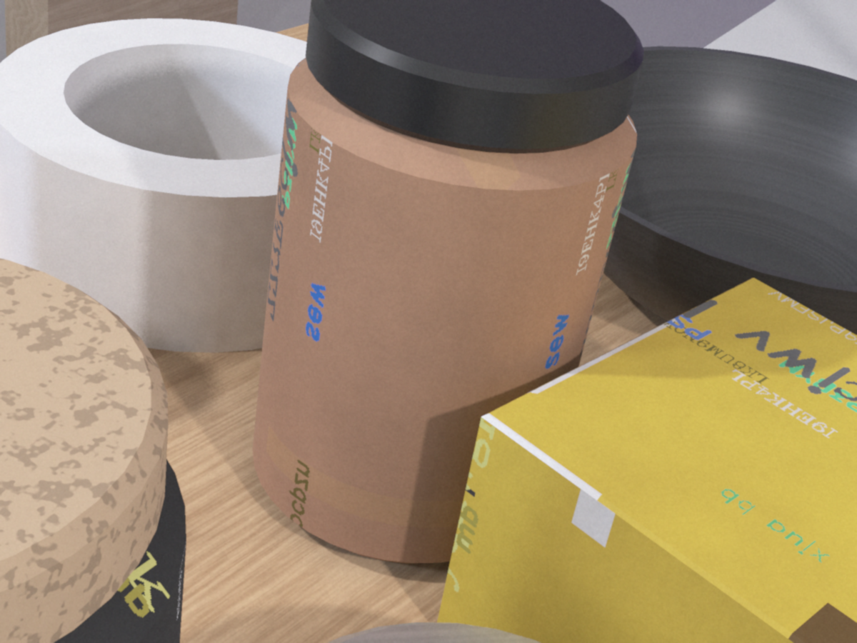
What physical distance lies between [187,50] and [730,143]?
192 millimetres

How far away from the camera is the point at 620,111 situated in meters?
0.255

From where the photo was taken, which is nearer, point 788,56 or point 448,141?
point 448,141

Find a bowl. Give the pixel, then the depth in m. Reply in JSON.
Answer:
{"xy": [739, 183], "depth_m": 0.467}

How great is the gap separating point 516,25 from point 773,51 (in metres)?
0.399

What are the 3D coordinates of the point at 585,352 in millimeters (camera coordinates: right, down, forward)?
(46, 9, 386)

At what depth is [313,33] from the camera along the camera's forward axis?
25.4 centimetres

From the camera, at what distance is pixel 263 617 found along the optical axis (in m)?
0.282

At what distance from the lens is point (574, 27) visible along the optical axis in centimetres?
26.2

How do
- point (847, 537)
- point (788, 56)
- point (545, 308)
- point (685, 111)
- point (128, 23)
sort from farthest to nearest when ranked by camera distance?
point (788, 56), point (685, 111), point (128, 23), point (545, 308), point (847, 537)

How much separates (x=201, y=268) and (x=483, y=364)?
107 millimetres

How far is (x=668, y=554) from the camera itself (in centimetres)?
23.0

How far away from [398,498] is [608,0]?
272.7 centimetres

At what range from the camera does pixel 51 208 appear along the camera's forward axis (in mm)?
342

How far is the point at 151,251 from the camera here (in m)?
0.339

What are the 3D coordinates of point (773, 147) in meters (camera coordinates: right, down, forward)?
(0.122, -0.062, 0.469)

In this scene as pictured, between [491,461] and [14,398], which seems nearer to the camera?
[14,398]

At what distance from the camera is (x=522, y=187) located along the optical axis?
24.4 cm
